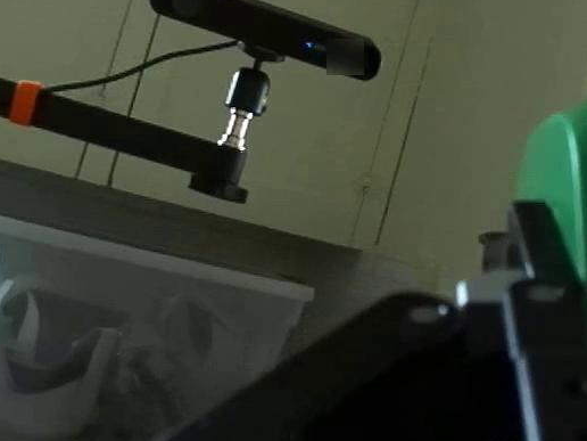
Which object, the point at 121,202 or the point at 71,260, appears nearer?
the point at 71,260

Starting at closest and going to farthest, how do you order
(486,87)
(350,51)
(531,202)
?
(531,202), (350,51), (486,87)

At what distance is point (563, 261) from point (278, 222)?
1303 millimetres

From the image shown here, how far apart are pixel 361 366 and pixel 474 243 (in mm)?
1088

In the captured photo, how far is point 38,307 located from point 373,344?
104.3cm

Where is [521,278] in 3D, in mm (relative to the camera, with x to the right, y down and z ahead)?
(36, 9, 130)

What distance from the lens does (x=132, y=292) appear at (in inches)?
44.32

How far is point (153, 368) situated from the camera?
3.763 feet

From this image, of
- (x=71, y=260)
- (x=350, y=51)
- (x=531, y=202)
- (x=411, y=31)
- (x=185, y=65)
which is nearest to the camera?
(x=531, y=202)

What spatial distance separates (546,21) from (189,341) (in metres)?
0.670

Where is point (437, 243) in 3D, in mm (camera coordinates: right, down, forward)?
(224, 35, 1279)

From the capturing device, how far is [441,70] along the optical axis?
56.65 inches

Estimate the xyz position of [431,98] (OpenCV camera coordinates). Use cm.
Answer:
(24.4, -21.5, 144.6)

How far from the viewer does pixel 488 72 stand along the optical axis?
4.176ft

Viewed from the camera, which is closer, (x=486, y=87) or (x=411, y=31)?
(x=486, y=87)

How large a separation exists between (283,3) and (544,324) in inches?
54.35

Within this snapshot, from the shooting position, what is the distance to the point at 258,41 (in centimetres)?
60.4

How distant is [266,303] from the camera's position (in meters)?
1.158

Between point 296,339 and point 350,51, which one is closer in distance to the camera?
point 350,51

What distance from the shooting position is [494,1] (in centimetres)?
132.2

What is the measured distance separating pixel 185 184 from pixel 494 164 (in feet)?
1.670

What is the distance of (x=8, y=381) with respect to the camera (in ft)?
3.572

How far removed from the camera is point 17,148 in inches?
52.12
